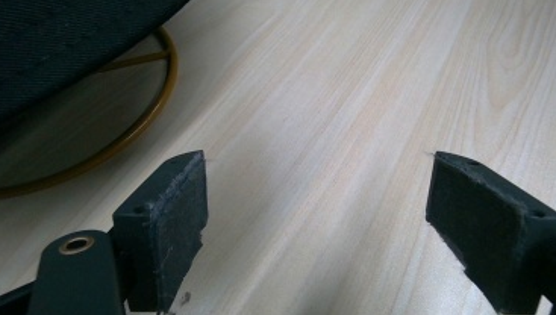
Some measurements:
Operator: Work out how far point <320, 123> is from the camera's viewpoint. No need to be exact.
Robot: About 18cm from the camera.
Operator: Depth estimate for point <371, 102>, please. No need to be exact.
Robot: Approximately 19cm.
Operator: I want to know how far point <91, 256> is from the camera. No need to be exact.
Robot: It's about 6cm away.
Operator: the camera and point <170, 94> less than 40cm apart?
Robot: Yep
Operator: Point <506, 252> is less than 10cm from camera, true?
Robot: Yep
